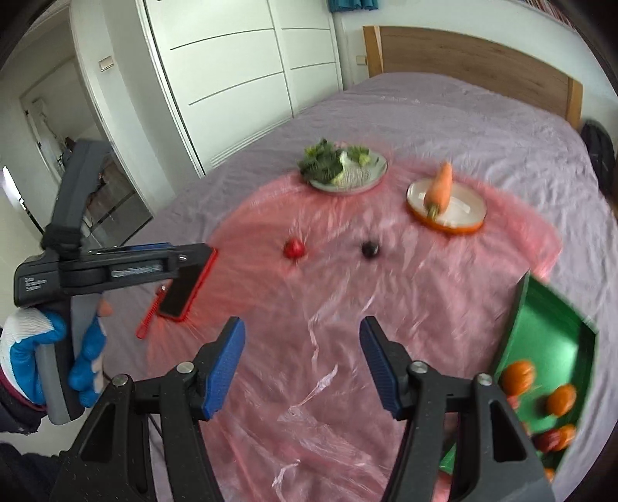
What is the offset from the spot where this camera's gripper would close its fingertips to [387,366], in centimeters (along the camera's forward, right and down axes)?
(-5.2, 3.0, 0.3)

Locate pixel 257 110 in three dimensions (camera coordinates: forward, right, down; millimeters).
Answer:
(1070, -239, -789)

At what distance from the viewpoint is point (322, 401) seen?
0.774 ft

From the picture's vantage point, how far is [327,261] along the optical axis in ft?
1.216

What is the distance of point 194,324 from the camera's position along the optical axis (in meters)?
0.342

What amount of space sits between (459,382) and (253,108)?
4.361 feet

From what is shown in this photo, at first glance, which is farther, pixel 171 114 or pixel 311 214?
pixel 171 114

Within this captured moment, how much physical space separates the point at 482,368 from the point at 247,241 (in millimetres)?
424

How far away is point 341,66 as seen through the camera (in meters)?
1.403

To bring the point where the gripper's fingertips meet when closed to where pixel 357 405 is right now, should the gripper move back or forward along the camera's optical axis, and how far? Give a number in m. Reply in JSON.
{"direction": "forward", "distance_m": 0.096}

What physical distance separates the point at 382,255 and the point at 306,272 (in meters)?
0.121

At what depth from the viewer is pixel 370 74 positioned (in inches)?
50.52

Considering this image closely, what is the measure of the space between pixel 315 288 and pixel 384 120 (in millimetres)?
707

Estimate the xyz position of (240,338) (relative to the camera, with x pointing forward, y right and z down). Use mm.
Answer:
(111, -30, 39)

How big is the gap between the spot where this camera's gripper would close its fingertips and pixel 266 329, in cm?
19.9

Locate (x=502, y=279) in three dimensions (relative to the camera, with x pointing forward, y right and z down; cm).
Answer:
(26.9, 30.9, 3.2)

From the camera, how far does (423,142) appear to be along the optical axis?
56.1cm

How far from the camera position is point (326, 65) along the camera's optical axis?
1.296 metres

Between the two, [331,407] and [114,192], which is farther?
[114,192]

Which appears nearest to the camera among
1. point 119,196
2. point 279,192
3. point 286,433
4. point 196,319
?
point 286,433

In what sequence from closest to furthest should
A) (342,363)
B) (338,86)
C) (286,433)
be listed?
1. (286,433)
2. (342,363)
3. (338,86)

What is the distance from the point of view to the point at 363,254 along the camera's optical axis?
366mm

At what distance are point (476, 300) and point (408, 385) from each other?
0.919 ft

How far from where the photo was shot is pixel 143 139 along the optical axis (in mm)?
1107

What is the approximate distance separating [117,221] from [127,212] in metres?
0.183

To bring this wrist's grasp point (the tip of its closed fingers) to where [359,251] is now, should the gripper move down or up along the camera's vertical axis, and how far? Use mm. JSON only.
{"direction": "up", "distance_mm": 48}

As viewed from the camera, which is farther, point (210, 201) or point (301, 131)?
point (301, 131)
